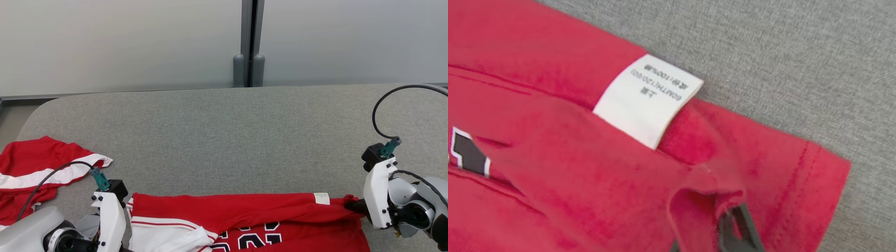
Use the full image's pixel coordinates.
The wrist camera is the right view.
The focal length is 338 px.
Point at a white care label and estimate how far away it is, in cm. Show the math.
Pixel: (648, 98)
Edges: (625, 131), (669, 64)
Span in the image = √((669 - 625)² + (131 - 64)²) = 80 px
Actual span ≈ 3.1 cm
Depth = focal length · actual span / span in the image = 338 · 3.1 / 80 = 13.1 cm
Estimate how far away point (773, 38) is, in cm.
12.8
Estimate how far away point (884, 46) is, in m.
0.121
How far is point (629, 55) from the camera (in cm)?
13.6
